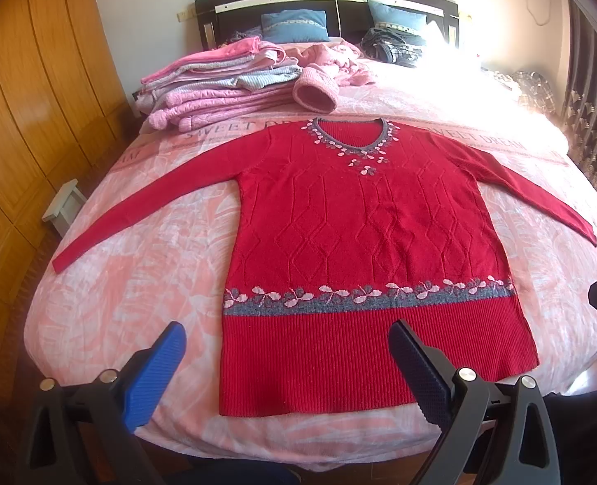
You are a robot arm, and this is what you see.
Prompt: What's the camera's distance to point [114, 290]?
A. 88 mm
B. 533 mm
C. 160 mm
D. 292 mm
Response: D. 292 mm

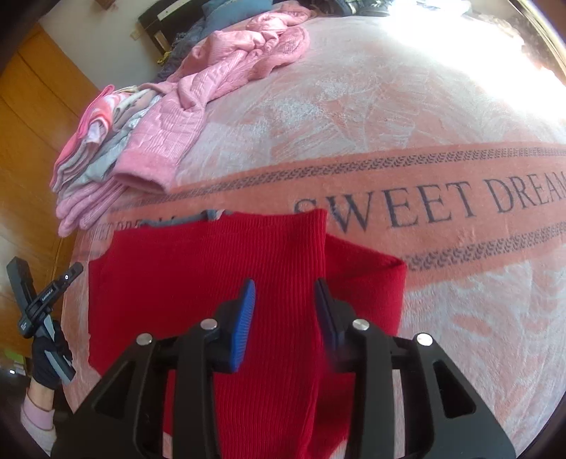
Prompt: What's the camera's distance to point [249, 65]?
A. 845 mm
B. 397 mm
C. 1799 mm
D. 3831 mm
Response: B. 397 mm

